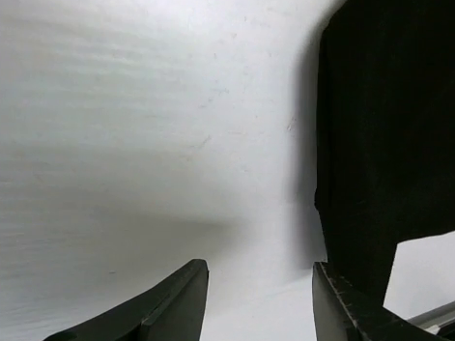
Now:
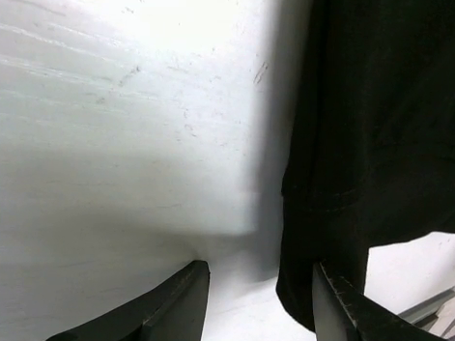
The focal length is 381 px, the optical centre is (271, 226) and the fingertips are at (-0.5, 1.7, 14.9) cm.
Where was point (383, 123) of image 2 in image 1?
[398, 142]
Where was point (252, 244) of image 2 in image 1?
[296, 239]
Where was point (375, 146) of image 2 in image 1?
[393, 160]
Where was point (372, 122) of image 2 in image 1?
[385, 142]
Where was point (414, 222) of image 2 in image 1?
[449, 217]
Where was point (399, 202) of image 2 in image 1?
[428, 201]
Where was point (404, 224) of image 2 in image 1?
[438, 219]
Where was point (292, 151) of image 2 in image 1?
[318, 174]
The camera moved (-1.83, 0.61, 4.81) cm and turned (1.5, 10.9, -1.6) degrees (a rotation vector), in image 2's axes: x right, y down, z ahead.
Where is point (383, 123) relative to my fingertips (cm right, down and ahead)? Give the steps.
In image 1: (398, 142)
Lens distortion: small
Without the rotation = (398, 142) rotated by (-1.5, -10.9, 1.6) degrees = (323, 158)
Shift in x = 323 - 383 = -60 px
Pixels from centre = 323 - 271 = 52 px
Depth = (focal length * move right - pixels from centre * move ahead) / shift = (381 * (-1.83) - 52 * 4.81) / (-60) = (-697.23 - 250.12) / (-60) = -947.35 / (-60) = 15.8 cm
Right of the camera = (x - centre x) * depth / focal length = (383 - 271) * 15.8 / 381 = 4.6 cm
Down from the camera = (y - centre y) * depth / focal length = (123 - 226) * 15.8 / 381 = -4.3 cm
From the fingertips = (right, down, depth) - fingertips = (4.6, -4.3, 15.8) - (-0.5, 1.7, 14.9) = (5.1, -6.0, 0.9) cm
Between the fingers? no
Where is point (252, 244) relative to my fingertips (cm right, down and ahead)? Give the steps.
In image 1: (296, 239)
Lens distortion: small
Without the rotation = (296, 239) rotated by (-1.5, -10.9, 1.6) degrees = (223, 249)
Shift in x = 223 - 252 = -29 px
Pixels from centre = 223 - 271 = -48 px
Depth = (focal length * move right - pixels from centre * move ahead) / shift = (381 * (-1.83) - (-48) * 4.81) / (-29) = (-697.23 - (-230.88)) / (-29) = -466.35 / (-29) = 16.1 cm
Right of the camera = (x - centre x) * depth / focal length = (252 - 271) * 16.1 / 381 = -0.8 cm
Down from the camera = (y - centre y) * depth / focal length = (244 - 226) * 16.1 / 381 = 0.8 cm
From the fingertips = (right, down, depth) - fingertips = (-0.8, 0.8, 16.1) - (-0.5, 1.7, 14.9) = (-0.3, -0.9, 1.2) cm
Between the fingers? maybe
